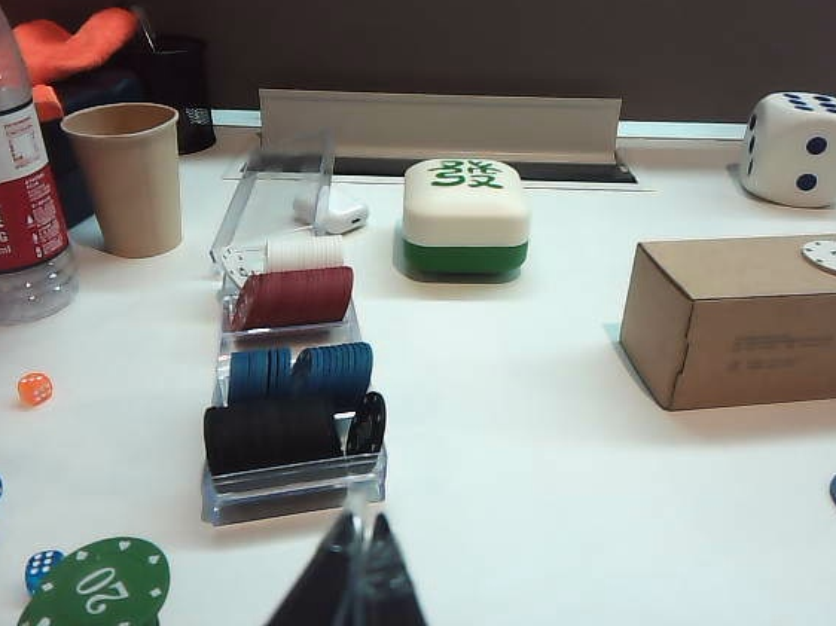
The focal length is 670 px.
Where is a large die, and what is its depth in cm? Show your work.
Pixel: (805, 139)
Endpoints: (797, 206), (811, 94)
Apparent size = √((811 − 797)² + (206 − 94)²) = 113 px
Real size ≈ 10.0 cm
Depth = focal length × real size ÷ apparent size = 670 × 10.0 ÷ 113 = 59.3 cm
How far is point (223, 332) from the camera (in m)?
0.391
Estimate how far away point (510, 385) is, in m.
0.369
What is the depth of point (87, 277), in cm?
46.0
